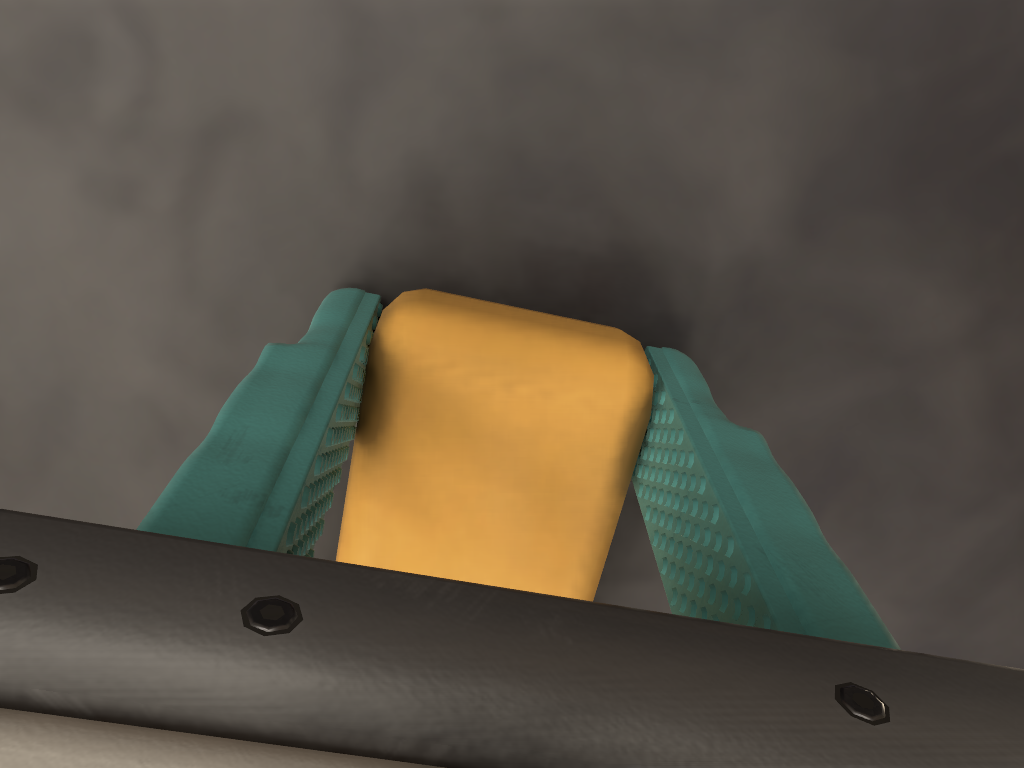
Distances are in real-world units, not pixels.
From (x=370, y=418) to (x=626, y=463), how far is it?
5.1 cm

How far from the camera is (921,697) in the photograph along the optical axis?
0.07 metres

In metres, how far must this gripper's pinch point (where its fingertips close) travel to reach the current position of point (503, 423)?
0.03

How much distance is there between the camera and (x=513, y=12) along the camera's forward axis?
0.16m

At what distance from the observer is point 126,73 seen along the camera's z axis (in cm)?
15.9

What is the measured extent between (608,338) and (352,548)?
0.07 meters

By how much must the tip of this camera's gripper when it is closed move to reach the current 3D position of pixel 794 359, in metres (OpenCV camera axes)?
(0.065, -0.002, 0.000)

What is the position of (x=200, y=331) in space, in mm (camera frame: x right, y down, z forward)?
(-68, -11, 181)

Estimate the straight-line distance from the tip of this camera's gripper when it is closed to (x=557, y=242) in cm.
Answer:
3.1

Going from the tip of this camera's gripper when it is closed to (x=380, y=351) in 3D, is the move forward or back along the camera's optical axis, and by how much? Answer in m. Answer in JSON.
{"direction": "back", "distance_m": 0.030}

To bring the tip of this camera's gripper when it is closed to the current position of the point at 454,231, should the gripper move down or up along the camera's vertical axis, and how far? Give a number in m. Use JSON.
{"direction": "up", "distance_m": 0.028}

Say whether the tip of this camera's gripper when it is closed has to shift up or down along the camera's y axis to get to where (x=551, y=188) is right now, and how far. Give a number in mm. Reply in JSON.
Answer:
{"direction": "up", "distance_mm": 37}

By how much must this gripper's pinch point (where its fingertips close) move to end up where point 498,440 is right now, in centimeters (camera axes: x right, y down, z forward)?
(-0.1, 1.4, -2.7)

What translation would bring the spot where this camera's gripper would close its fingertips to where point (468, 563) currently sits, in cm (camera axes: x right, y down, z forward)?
(-0.7, 4.0, -1.5)

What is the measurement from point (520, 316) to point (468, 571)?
0.176ft

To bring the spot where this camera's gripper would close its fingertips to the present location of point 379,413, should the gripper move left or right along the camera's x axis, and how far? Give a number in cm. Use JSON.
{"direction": "left", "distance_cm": 2.4}

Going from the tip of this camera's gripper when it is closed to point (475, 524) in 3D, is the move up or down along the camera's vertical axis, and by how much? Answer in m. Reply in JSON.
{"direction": "down", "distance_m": 0.032}

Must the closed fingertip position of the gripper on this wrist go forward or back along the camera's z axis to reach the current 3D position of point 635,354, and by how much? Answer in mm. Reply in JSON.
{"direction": "back", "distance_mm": 23}

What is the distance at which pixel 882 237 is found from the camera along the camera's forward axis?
17.5 centimetres

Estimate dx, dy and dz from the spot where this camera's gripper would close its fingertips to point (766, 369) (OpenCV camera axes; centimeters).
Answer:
(5.9, 0.0, 0.1)
